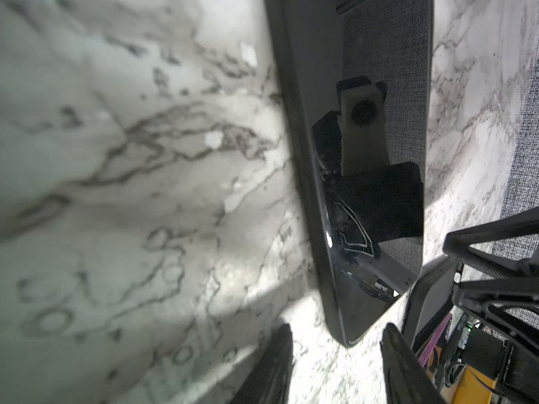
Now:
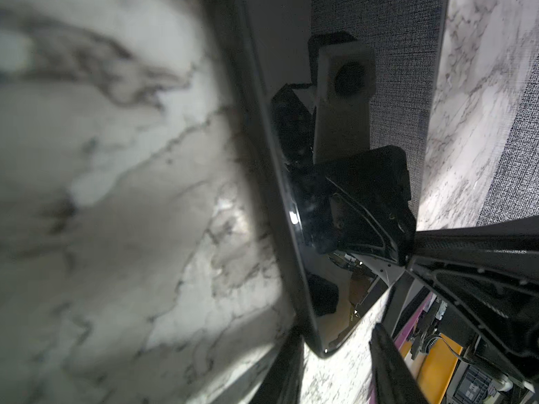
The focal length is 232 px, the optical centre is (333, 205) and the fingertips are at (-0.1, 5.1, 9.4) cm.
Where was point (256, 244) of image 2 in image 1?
[304, 245]
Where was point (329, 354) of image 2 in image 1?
[352, 345]
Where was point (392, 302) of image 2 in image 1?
[408, 319]
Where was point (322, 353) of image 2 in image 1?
[346, 343]
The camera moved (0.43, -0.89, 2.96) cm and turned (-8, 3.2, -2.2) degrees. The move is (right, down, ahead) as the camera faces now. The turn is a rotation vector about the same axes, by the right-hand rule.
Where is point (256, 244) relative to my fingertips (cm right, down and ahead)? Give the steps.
In image 1: (304, 245)
Lens distortion: small
Without the rotation = (304, 245) rotated by (8, -3.2, 2.2) degrees = (290, 211)
Disparity in x = 290 − 256 = 34 px
Pixels from centre = 290 − 333 = -43 px
Depth = (focal length × move right − pixels from centre × move ahead) ÷ disparity = (232 × 0.43 − (-43) × 2.96) ÷ 34 = (99.76 − (-127.28)) ÷ 34 = 227.04 ÷ 34 = 6.7 cm
Right of the camera = (x − centre x) × depth ÷ focal length = (256 − 333) × 6.7 ÷ 232 = -2.2 cm
Down from the camera = (y − centre y) × depth ÷ focal length = (244 − 205) × 6.7 ÷ 232 = 1.1 cm
From the fingertips = (right, down, depth) − fingertips = (-2.2, 1.1, 6.7) − (-0.1, 5.1, 9.4) = (-2.1, -4.0, -2.7) cm
Is that point where the fingertips would close? no
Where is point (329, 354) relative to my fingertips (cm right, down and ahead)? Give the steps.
In image 1: (352, 345)
Lens distortion: small
Without the rotation = (352, 345) rotated by (8, -3.2, 2.2) degrees = (334, 304)
Disparity in y = 304 − 354 = -50 px
Pixels from centre = 304 − 205 = 99 px
Depth = (focal length × move down − pixels from centre × move ahead) ÷ disparity = (232 × (-0.89) − 99 × 2.96) ÷ (-50) = (-206.48 − 293.04) ÷ (-50) = -499.52 ÷ (-50) = 10.0 cm
Right of the camera ≈ -0.2 cm
Down from the camera ≈ 6.0 cm
From the fingertips = (right, down, depth) − fingertips = (-0.2, 6.0, 10.0) − (-0.1, 5.1, 9.4) = (-0.1, 0.9, 0.6) cm
Is that point where the fingertips would close? maybe
